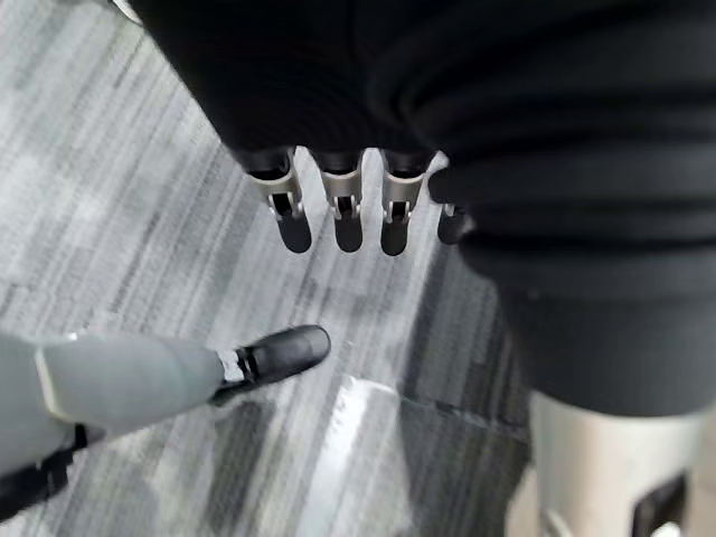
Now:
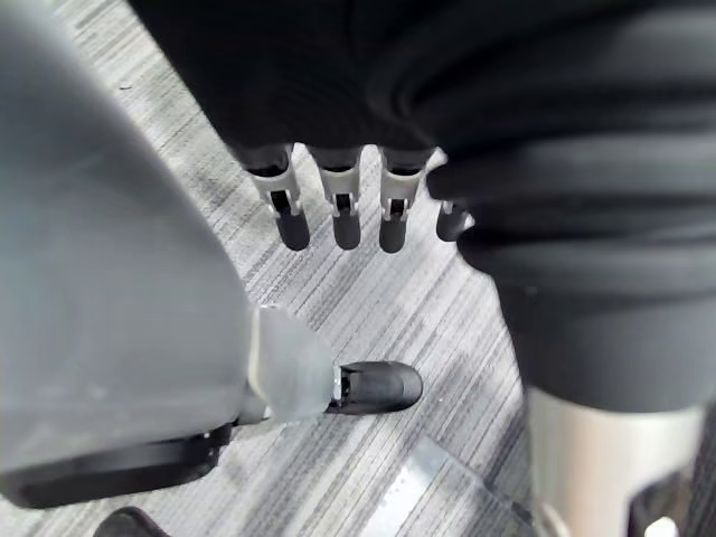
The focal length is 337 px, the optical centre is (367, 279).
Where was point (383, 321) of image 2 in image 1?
[276, 289]
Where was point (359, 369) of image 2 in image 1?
[263, 344]
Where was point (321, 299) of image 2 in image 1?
[208, 288]
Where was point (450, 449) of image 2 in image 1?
[371, 380]
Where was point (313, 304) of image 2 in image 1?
[201, 296]
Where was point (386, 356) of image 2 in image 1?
[290, 320]
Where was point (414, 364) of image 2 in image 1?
[318, 318]
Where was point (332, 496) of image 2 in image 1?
[278, 459]
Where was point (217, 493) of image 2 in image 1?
[167, 500]
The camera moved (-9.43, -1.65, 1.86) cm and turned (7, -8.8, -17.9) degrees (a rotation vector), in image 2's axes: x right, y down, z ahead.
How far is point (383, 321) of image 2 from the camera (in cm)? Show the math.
In image 1: (276, 289)
Lens distortion: small
Without the rotation = (276, 289) rotated by (-7, 8.8, 17.9) degrees = (324, 309)
Shift in x = 324 - 383 = -59 px
Pixels from centre = 324 - 367 = -43 px
Depth = (focal length * move right - pixels from centre * move ahead) / shift = (337 * (-9.43) - (-43) * 1.86) / (-59) = (-3177.91 - (-79.98)) / (-59) = -3097.93 / (-59) = 52.5 cm
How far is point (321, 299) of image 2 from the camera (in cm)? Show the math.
In image 1: (208, 288)
Lens distortion: small
Without the rotation = (208, 288) rotated by (-7, 8.8, 17.9) degrees = (265, 288)
Shift in x = 265 - 321 = -56 px
Pixels from centre = 265 - 367 = -102 px
Depth = (focal length * move right - pixels from centre * move ahead) / shift = (337 * (-9.43) - (-102) * 1.86) / (-56) = (-3177.91 - (-189.72)) / (-56) = -2988.19 / (-56) = 53.4 cm
